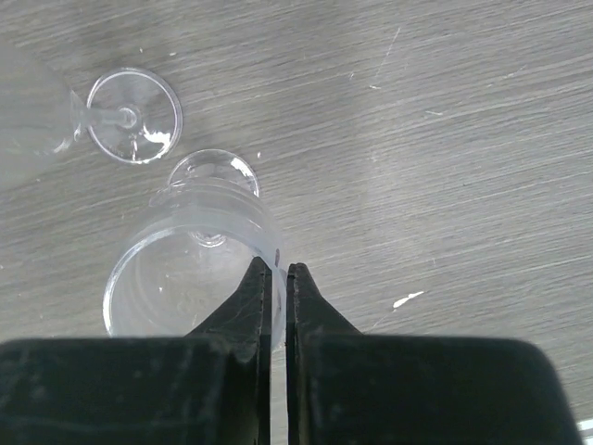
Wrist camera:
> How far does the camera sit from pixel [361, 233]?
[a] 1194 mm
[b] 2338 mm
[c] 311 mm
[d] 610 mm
c
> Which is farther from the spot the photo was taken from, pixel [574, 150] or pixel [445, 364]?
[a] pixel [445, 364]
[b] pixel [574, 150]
b
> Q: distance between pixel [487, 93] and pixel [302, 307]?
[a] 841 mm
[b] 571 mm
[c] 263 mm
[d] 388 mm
c
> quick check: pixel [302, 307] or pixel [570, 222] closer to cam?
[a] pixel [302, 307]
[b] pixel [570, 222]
a
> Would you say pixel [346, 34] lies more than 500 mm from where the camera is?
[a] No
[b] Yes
a
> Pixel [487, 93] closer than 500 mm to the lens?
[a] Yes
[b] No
a
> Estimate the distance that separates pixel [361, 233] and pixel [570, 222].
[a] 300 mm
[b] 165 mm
b
